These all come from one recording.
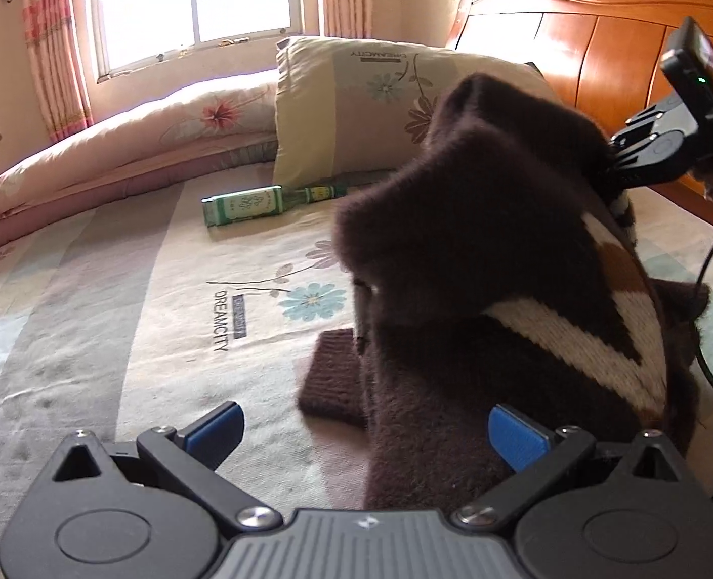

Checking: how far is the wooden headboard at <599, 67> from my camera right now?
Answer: Somewhere near 802 millimetres.
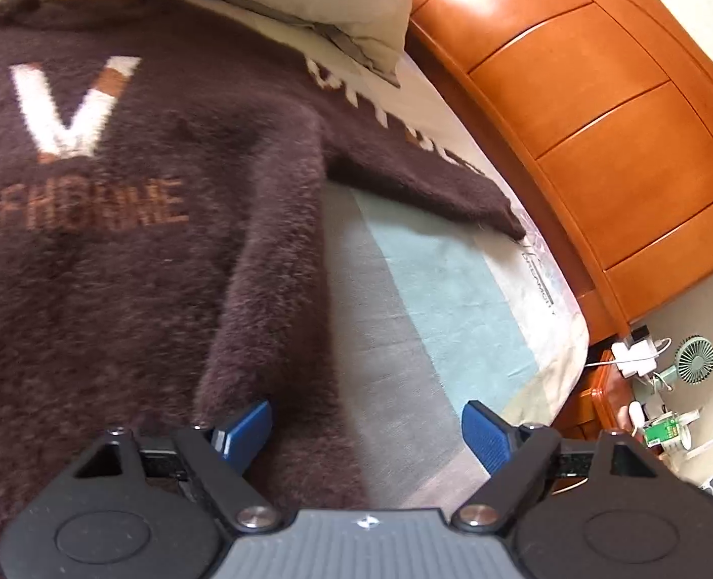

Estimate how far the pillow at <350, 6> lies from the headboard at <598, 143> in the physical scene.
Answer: roughly 527 millimetres
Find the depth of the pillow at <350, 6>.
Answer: That's 455 millimetres.
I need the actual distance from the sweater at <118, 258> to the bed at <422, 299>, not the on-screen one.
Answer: Roughly 243 millimetres in a straight line.
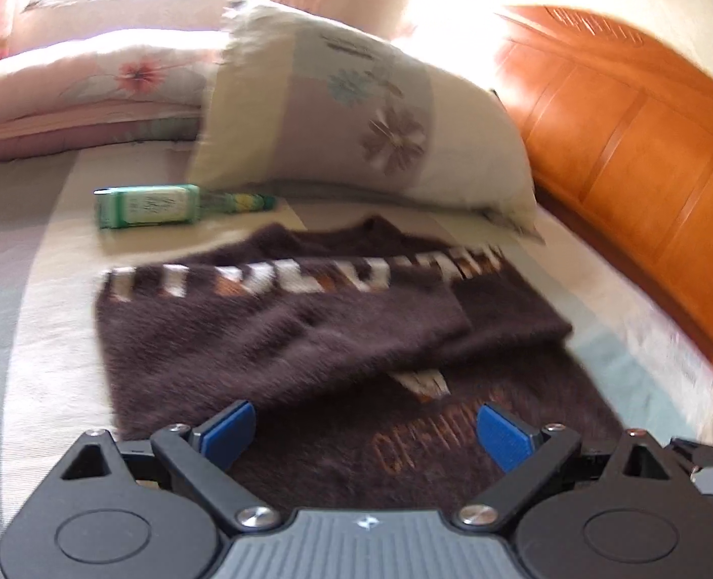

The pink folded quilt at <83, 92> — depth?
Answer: I'd estimate 460 millimetres.
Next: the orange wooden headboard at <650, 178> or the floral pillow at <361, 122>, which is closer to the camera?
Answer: The floral pillow is nearer the lens.
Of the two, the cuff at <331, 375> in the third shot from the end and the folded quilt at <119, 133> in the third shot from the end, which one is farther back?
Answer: The folded quilt, it's more distant.
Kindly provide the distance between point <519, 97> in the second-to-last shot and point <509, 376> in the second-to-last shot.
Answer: Roughly 631 millimetres.
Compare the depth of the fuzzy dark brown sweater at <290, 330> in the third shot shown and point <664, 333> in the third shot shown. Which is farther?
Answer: It would be point <664, 333> in the third shot shown.
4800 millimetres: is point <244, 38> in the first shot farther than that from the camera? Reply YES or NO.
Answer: NO
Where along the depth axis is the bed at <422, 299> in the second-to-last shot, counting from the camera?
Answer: Somewhere near 326 millimetres.
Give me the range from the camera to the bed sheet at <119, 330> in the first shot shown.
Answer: Depth: 388 millimetres.
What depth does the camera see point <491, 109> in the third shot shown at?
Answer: Point <491, 109> in the third shot shown sits about 664 millimetres away.
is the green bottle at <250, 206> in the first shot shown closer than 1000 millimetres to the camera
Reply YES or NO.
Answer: YES
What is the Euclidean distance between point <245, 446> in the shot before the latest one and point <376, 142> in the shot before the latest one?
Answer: About 329 millimetres.
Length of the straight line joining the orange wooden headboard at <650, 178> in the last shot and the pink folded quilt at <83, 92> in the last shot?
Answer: About 1228 millimetres, straight-line.
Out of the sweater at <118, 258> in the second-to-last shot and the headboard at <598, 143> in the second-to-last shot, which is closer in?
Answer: It's the sweater.
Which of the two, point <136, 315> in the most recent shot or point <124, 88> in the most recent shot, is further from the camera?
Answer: That's point <124, 88> in the most recent shot.
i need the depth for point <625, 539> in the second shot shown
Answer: Roughly 43 millimetres from the viewpoint.
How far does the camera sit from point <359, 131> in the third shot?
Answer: Looks like 533 millimetres.
